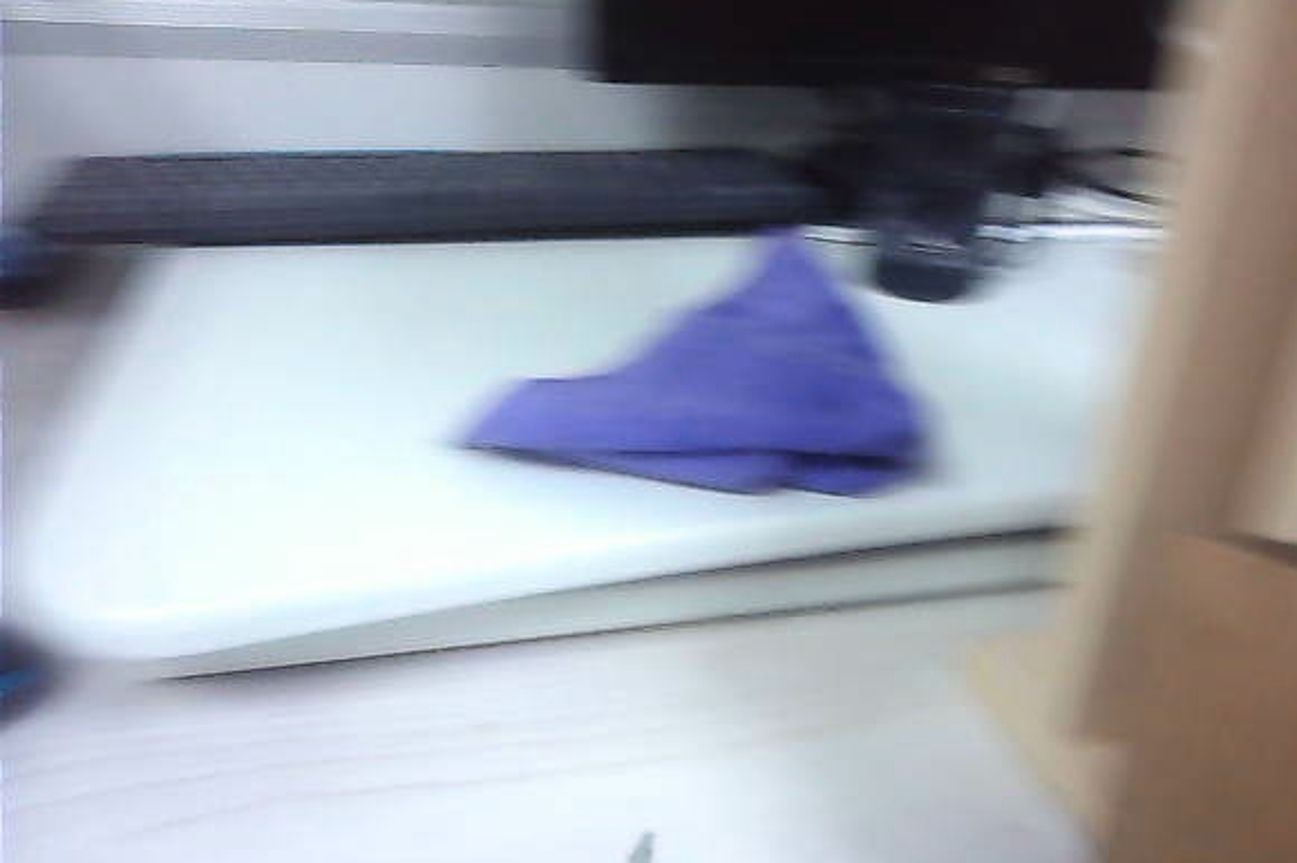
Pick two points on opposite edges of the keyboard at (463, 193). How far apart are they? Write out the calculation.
Actual span ≈ 43.0 cm
Opposite edges: (40, 203), (814, 185)
Apparent span = √((814 − 40)² + (203 − 185)²) = 774 px
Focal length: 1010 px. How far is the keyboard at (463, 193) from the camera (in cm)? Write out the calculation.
Distance from the camera = focal length × actual span / apparent span = 1010 × 43.0 / 774 = 56.1 cm
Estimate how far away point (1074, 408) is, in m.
0.44
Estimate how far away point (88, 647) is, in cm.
29.1
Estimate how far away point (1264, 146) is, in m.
0.23
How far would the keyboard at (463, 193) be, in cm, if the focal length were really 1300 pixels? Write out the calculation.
Distance from the camera = focal length × actual span / apparent span = 1300 × 43.0 / 774 = 72.2 cm
